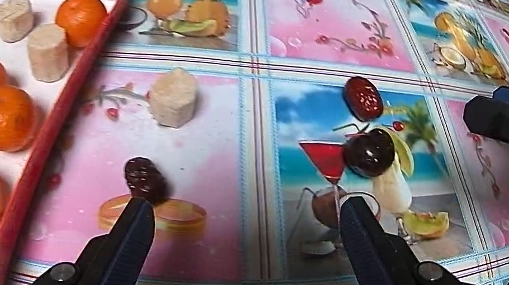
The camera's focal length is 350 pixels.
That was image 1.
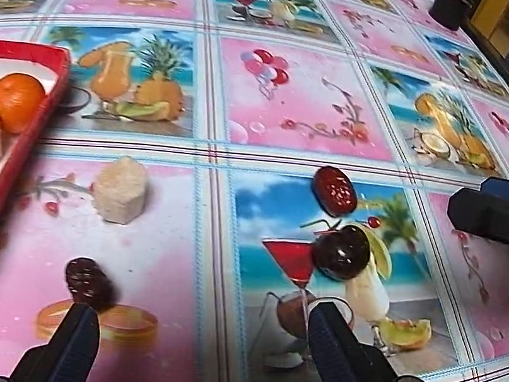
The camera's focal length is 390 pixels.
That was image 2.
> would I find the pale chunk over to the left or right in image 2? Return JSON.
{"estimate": "left"}
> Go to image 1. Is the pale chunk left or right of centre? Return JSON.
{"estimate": "left"}
